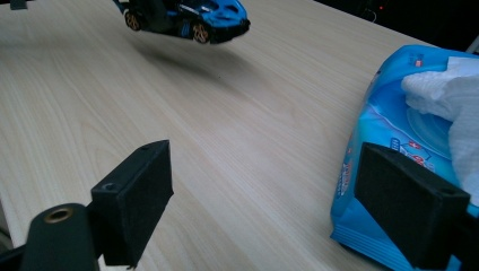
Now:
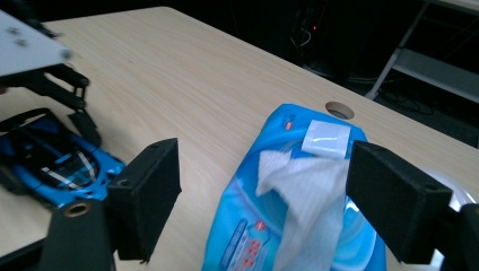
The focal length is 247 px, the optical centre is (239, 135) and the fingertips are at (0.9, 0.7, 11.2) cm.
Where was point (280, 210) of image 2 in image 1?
[433, 133]
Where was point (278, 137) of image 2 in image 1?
[410, 72]
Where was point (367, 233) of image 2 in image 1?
out of view
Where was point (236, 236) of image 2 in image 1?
[394, 148]
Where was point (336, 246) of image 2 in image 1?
out of view
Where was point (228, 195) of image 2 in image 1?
[368, 119]
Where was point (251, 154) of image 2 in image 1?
[381, 86]
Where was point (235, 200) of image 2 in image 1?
[378, 122]
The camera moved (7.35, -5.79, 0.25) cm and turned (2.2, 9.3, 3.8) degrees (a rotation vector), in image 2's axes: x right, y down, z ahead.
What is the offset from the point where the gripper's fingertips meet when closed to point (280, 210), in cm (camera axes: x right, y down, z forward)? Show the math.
Same point in image 1: (433, 133)
Lens distortion: small
With the camera's turn undone = (433, 133) rotated by (-2.2, -9.3, -3.8) degrees = (375, 132)
Shift in x = 375 - 280 = 95 px
Pixels from centre = 375 - 239 = 136 px
Depth = (focal length × move right - pixels from centre × move ahead) / shift = (247 × 7.35 - 136 × 0.25) / 95 = (1815.45 - 34) / 95 = 1781.45 / 95 = 18.8 cm
Right of the camera = (x - centre x) × depth / focal length = (280 - 239) × 18.8 / 247 = 3.1 cm
Down from the camera = (y - centre y) × depth / focal length = (210 - 135) × 18.8 / 247 = 5.7 cm
From the fingertips = (right, down, depth) - fingertips = (3.1, 5.7, 18.8) - (0.9, 0.7, 11.2) = (2.2, 5.0, 7.6) cm
Would closing now pinch that exact spot? no
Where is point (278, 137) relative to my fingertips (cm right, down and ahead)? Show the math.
Same point in image 1: (410, 72)
Lens distortion: small
With the camera's turn undone = (410, 72) rotated by (-2.2, -9.3, -3.8) degrees = (351, 78)
Shift in x = 351 - 278 = 73 px
Pixels from centre = 351 - 239 = 112 px
Depth = (focal length × move right - pixels from centre × move ahead) / shift = (247 × 7.35 - 112 × 0.25) / 73 = (1815.45 - 28) / 73 = 1787.45 / 73 = 24.5 cm
Right of the camera = (x - centre x) × depth / focal length = (278 - 239) × 24.5 / 247 = 3.9 cm
Down from the camera = (y - centre y) × depth / focal length = (137 - 135) × 24.5 / 247 = 0.2 cm
From the fingertips = (right, down, depth) - fingertips = (3.9, 0.2, 24.5) - (0.9, 0.7, 11.2) = (3.0, -0.5, 13.3) cm
Would closing now pinch that exact spot? no
